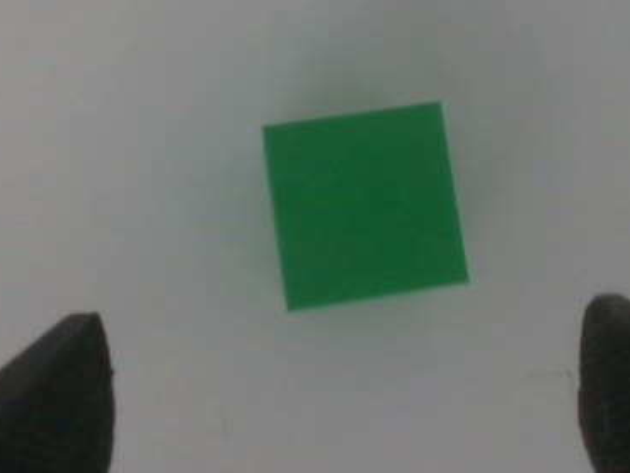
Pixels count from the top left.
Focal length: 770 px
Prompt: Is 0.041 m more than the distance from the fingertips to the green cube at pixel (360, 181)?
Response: No

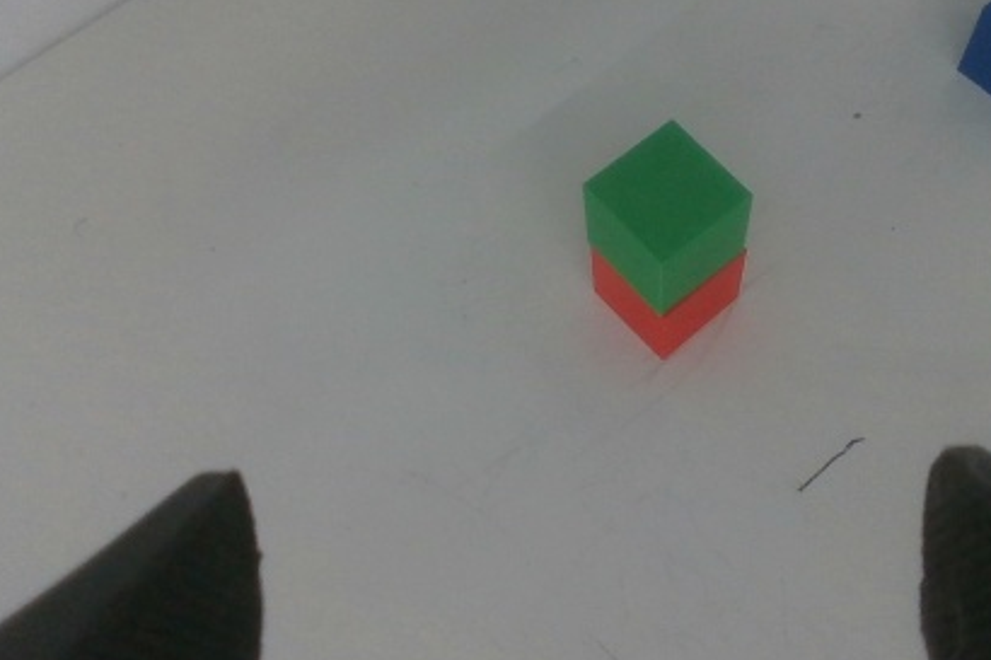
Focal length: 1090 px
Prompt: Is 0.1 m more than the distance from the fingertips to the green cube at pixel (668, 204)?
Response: No

